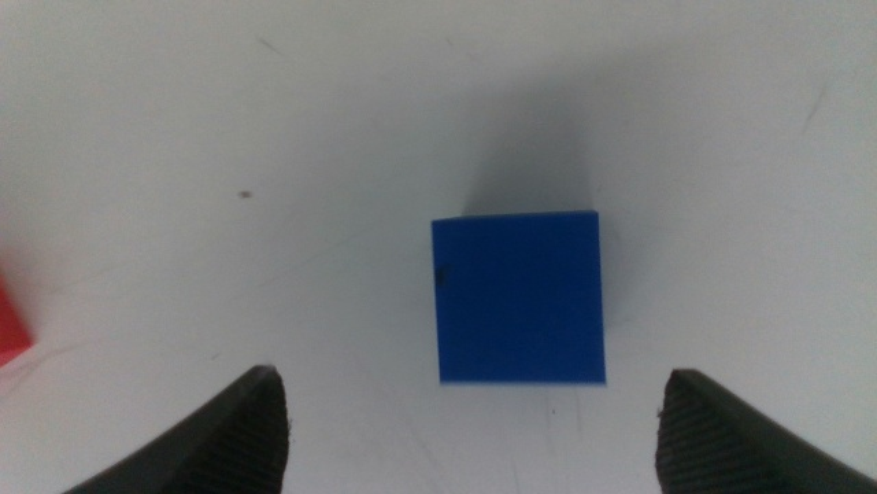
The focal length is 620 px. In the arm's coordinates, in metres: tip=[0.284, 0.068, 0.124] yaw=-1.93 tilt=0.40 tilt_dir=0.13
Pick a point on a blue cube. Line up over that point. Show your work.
Blue cube: at (518, 297)
Going straight down, the gripper lands at: (500, 359)
Error right in the image ≈ 0.006 m
Error up in the image ≈ 0.018 m
Image right, in the arm's axes = (cos(yaw), sin(yaw)) = (cos(-1.93), sin(-1.93)) = (-0.352, -0.936)
Image up, in the arm's axes = (-sin(yaw), cos(yaw)) = (0.936, -0.352)
Move = error right × image right + error up × image up = 0.006 × (-0.352, -0.936) + 0.018 × (0.936, -0.352) = (0.015, -0.012) m
Goal = tip + move = (0.284, 0.068) + (0.015, -0.012) = (0.299, 0.056) m
Distance to move = √(0.015² + (-0.012)²) = 0.019 m
Already lined up (within 0.02 m)? 0.019 < 0.02, so yes
